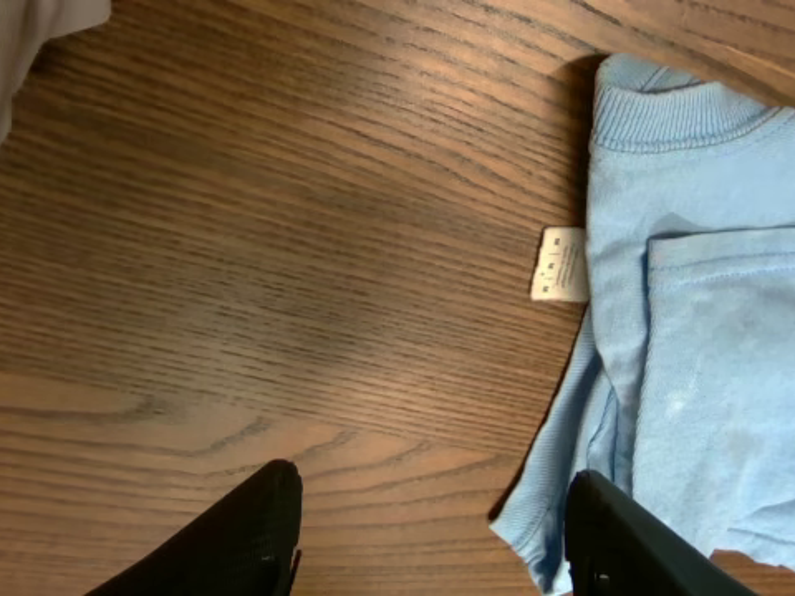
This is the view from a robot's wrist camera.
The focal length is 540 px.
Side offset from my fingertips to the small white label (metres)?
right by 0.04 m
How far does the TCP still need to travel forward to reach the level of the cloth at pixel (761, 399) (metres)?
0.09 m
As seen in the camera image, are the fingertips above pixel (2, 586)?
yes
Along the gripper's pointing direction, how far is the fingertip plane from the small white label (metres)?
0.10 m
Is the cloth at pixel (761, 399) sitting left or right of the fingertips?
right
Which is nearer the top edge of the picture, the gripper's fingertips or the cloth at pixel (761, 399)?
the cloth at pixel (761, 399)
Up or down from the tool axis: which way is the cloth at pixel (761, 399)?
down
